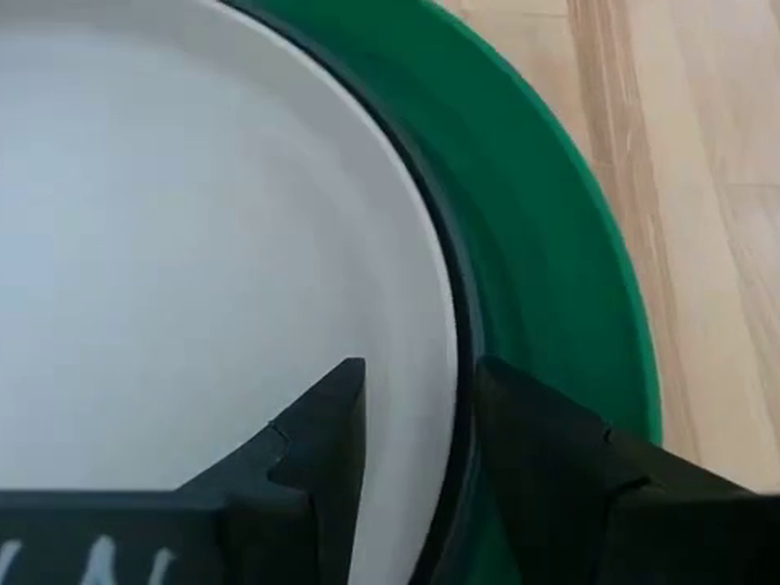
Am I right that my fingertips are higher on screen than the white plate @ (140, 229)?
no
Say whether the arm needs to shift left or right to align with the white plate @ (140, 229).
left
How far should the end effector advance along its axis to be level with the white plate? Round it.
4 cm
